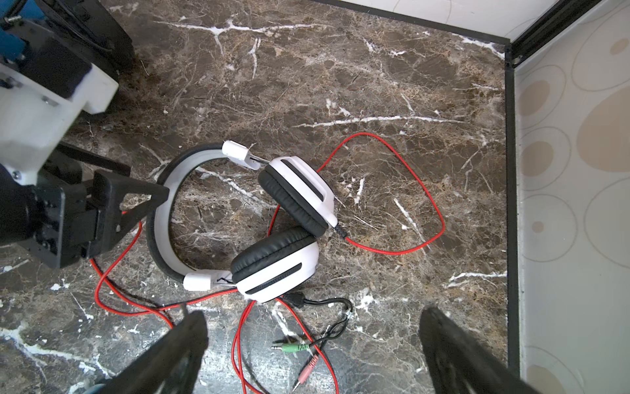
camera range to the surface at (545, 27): 37.2 centimeters
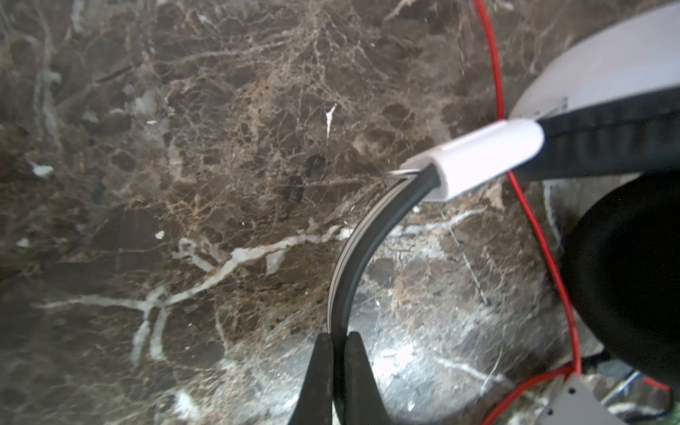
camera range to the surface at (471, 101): 14.7 centimeters
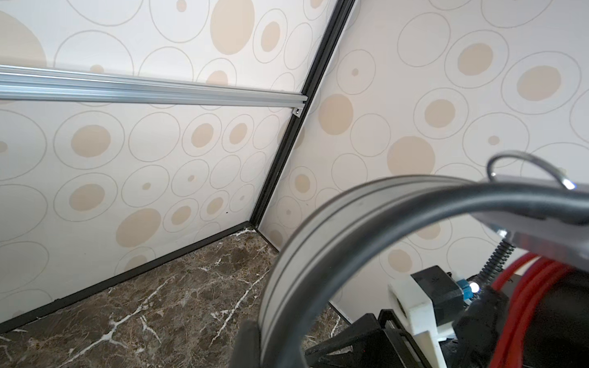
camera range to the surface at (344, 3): 69.2 centimeters
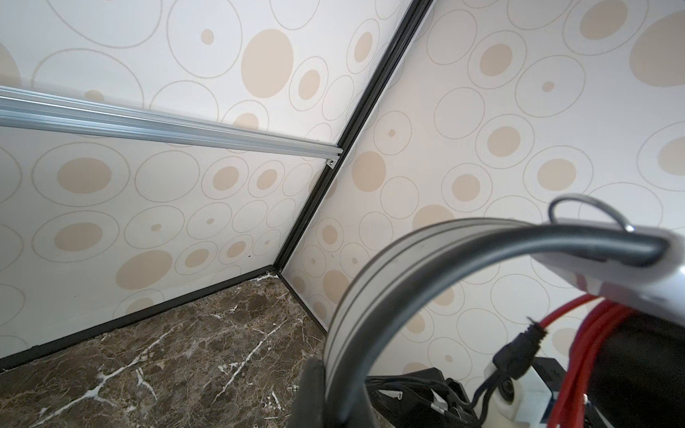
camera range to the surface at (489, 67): 58.1 centimeters
